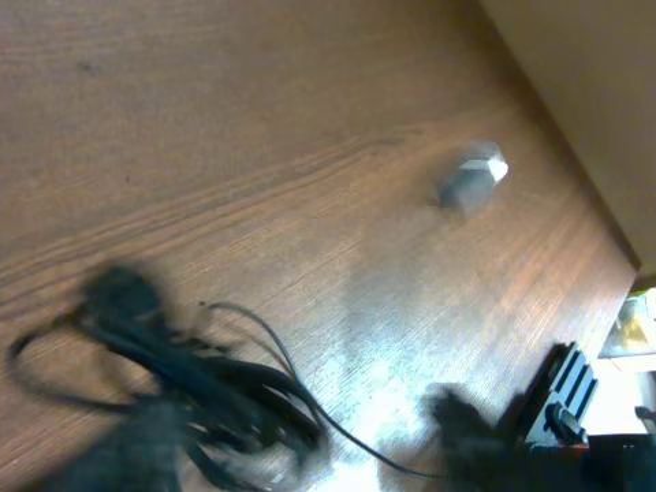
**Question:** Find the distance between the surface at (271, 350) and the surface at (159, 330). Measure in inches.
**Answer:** 3.4 in

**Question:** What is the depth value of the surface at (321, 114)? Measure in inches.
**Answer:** 18.4 in

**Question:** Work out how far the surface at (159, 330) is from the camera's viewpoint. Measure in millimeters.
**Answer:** 304 mm

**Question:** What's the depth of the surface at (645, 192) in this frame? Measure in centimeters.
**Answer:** 74.7 cm

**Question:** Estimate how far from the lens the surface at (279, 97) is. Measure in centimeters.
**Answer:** 44.2 cm

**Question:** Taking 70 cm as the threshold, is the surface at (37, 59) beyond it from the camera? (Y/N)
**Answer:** N

